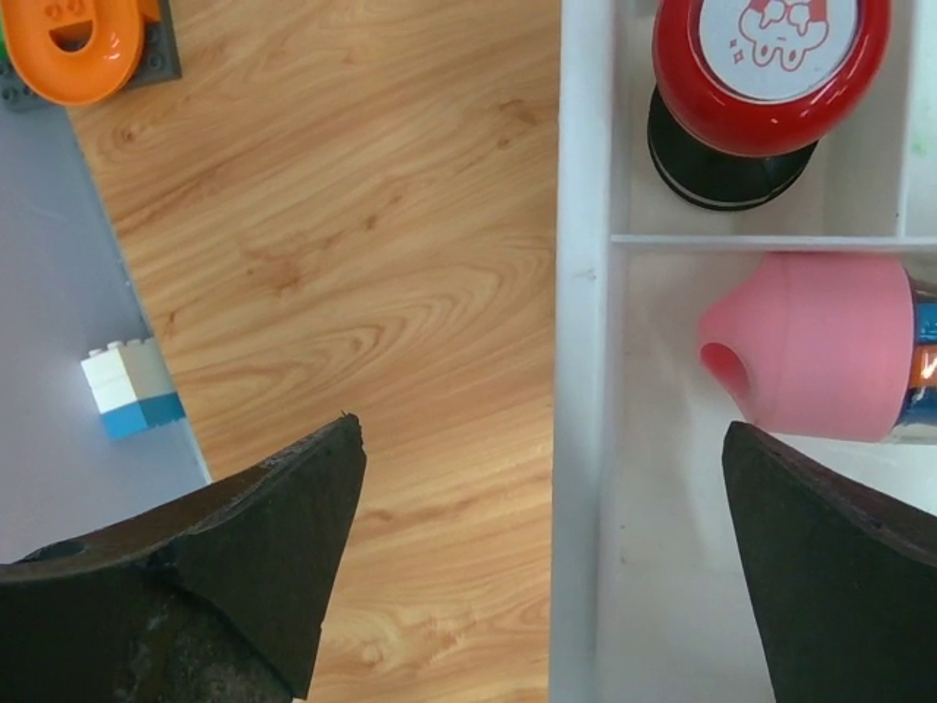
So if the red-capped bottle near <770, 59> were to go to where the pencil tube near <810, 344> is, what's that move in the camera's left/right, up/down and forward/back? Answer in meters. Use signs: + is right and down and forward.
(0.02, 0.04, 0.04)
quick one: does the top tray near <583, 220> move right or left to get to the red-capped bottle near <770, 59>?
right
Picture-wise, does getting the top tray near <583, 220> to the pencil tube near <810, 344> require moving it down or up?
down
